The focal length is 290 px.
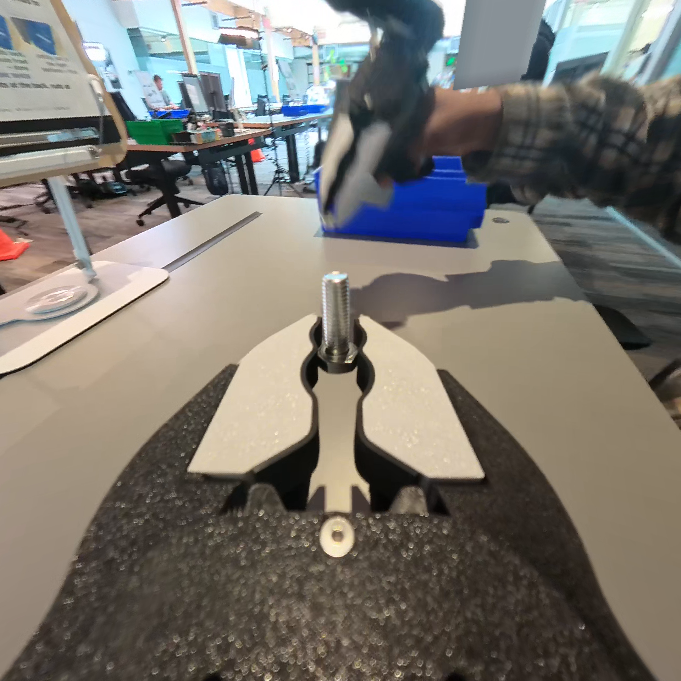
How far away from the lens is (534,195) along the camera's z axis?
0.338 meters

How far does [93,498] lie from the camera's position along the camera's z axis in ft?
0.617

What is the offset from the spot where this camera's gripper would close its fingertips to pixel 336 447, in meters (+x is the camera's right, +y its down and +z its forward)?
(-0.002, 0.090, 0.071)

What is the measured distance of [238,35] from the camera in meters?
2.293

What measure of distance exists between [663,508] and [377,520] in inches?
9.62

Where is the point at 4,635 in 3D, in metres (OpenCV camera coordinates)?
(-0.165, 0.145, 0.140)

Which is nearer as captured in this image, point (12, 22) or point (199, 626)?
point (199, 626)

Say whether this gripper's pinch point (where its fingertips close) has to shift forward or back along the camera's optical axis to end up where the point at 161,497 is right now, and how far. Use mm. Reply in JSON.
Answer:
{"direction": "back", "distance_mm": 85}

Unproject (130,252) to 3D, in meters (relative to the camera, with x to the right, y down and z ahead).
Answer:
(-0.366, -0.154, 0.499)

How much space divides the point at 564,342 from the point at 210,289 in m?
0.435

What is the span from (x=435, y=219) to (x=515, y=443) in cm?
49.5

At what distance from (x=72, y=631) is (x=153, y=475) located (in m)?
0.024

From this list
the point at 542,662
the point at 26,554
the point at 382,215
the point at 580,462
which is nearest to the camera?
the point at 542,662

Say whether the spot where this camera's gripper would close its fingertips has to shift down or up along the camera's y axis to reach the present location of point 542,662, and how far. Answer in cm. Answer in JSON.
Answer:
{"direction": "down", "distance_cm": 5.2}

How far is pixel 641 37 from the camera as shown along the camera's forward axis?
3.114 m

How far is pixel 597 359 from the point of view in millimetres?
282

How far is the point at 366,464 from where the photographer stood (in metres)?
0.073

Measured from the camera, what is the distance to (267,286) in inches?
15.81

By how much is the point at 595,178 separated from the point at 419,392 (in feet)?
1.253

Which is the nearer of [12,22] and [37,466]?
[37,466]

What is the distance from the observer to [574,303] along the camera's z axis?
0.359 meters

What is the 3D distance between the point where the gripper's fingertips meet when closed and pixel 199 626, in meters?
0.117

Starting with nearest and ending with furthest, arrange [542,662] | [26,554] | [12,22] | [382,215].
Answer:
[542,662] → [26,554] → [12,22] → [382,215]

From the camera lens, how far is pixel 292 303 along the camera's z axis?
0.367 metres

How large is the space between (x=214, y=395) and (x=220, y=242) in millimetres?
522

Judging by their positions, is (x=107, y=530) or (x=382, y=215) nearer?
(x=107, y=530)

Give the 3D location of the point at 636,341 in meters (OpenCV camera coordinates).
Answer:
(0.396, 0.001, 0.382)
